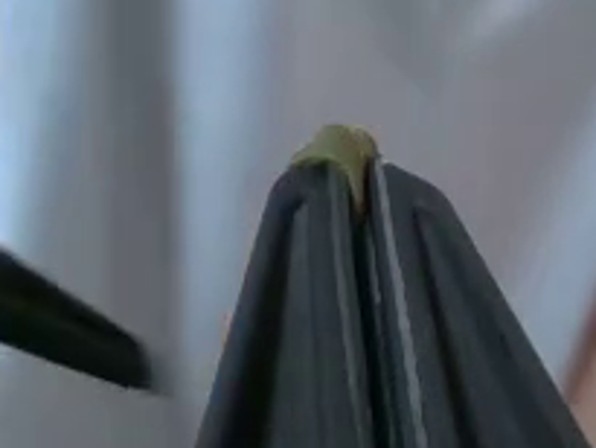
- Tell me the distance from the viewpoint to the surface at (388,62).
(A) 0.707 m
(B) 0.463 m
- (B)
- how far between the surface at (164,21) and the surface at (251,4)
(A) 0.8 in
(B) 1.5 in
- (B)
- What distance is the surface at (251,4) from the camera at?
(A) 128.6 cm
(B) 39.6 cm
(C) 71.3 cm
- (B)
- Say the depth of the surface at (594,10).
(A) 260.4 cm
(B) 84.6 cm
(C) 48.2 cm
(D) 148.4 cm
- (C)
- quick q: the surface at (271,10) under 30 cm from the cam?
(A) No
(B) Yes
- (A)
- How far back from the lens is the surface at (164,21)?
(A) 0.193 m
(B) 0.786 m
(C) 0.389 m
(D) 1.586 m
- (C)
